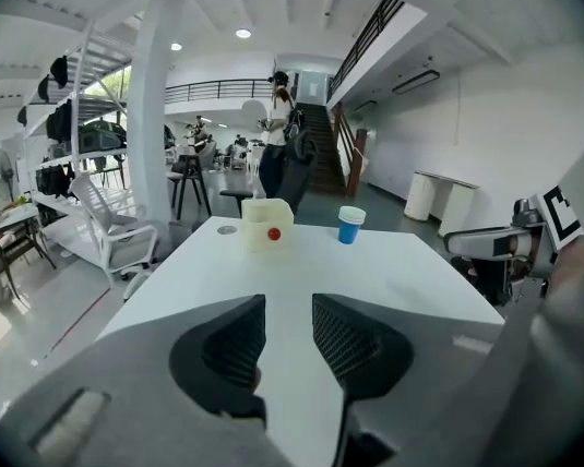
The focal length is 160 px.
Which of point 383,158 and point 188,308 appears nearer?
point 188,308

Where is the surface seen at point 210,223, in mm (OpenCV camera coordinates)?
(-273, -31, 512)

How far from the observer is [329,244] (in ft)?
1.564

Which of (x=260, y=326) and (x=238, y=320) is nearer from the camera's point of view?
(x=238, y=320)

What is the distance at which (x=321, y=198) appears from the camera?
9.063ft

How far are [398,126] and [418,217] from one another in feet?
7.301

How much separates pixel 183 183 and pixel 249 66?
5.048 meters

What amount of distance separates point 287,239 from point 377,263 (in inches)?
9.69

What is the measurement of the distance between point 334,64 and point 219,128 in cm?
414.1

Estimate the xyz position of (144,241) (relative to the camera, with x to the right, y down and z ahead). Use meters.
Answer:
(-0.928, 0.076, 0.832)

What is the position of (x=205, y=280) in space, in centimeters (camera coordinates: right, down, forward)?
(-16.9, 9.7, 30.1)

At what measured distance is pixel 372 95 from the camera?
295.1cm

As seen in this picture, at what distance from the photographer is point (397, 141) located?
297.8 cm

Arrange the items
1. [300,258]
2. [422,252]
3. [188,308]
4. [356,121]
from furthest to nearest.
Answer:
1. [356,121]
2. [422,252]
3. [300,258]
4. [188,308]

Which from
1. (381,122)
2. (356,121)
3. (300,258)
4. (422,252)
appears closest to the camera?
(300,258)

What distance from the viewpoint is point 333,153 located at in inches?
141.22

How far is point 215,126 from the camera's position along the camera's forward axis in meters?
3.867

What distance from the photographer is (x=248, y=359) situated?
0.266 feet

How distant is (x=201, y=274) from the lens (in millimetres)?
313

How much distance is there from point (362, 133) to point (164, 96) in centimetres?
290.5

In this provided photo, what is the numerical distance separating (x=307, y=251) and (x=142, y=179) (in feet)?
4.611

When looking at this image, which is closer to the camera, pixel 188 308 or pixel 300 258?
pixel 188 308

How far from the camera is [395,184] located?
128.87 inches
